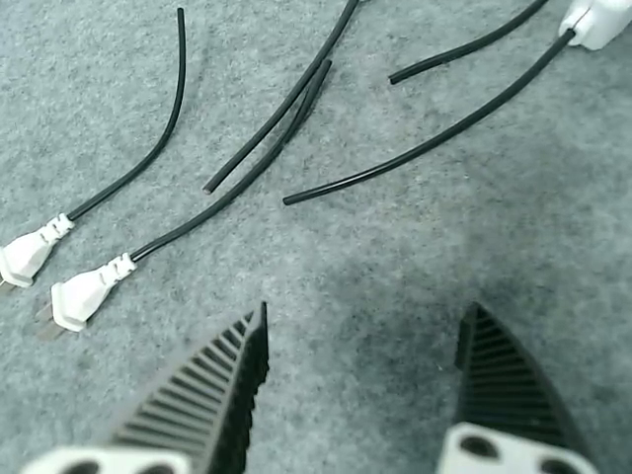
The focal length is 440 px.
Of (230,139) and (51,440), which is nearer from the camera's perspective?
(51,440)

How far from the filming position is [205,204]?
0.671 ft

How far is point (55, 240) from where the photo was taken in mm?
216

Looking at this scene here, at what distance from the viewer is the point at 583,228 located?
0.16 metres

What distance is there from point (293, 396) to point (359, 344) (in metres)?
0.03

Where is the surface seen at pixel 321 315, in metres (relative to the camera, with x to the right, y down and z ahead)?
(0.003, 0.030, 0.171)

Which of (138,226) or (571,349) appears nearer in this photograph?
(571,349)

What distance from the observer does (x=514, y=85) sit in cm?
18.2

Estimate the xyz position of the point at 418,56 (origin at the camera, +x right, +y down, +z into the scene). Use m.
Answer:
(0.048, -0.085, 0.208)

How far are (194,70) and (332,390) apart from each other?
0.590 feet

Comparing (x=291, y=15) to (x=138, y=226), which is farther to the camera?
(x=291, y=15)

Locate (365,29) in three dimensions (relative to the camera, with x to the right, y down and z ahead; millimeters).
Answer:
(26, -104, 223)

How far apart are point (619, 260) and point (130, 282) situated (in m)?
0.19

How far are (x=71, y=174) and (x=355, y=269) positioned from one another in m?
0.16

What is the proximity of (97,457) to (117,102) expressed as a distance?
0.22 meters

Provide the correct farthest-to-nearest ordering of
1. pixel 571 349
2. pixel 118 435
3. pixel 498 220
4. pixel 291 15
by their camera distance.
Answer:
pixel 291 15 → pixel 498 220 → pixel 571 349 → pixel 118 435

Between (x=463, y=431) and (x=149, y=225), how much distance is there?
0.561 feet

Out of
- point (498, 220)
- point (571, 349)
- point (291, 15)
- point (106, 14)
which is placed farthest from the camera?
point (106, 14)

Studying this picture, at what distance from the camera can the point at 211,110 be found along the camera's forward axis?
0.742 feet

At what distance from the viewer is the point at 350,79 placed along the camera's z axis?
0.21 metres

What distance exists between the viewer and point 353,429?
0.15 m

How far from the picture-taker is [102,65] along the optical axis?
0.26m

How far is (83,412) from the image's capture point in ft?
0.59
